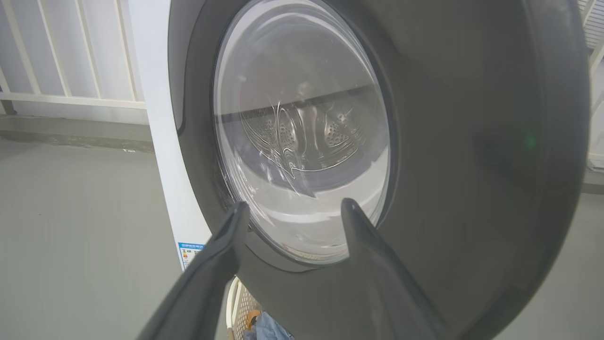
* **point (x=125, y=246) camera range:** 68.2 cm
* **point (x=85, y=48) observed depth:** 103.5 cm
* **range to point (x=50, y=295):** 52.5 cm
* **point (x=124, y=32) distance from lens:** 101.6 cm
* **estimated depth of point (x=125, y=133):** 122.5 cm
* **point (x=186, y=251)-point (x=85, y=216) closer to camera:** point (x=186, y=251)
